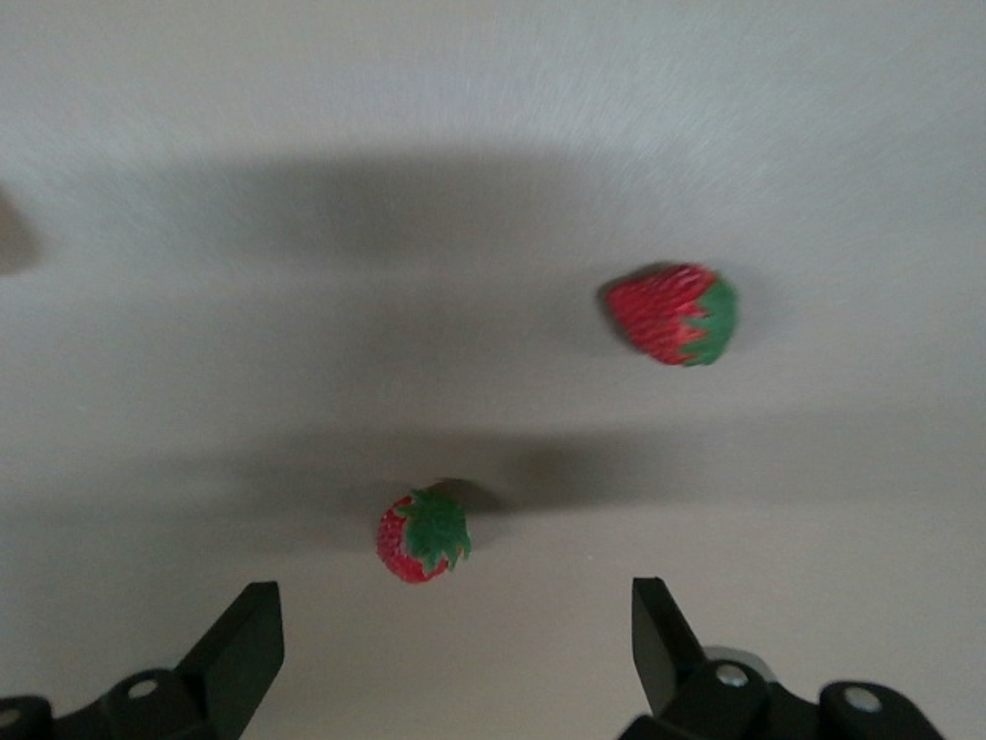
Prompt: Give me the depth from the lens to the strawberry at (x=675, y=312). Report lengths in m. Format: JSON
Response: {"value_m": 0.179}

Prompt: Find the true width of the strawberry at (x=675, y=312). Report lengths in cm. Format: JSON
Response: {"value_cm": 3.8}

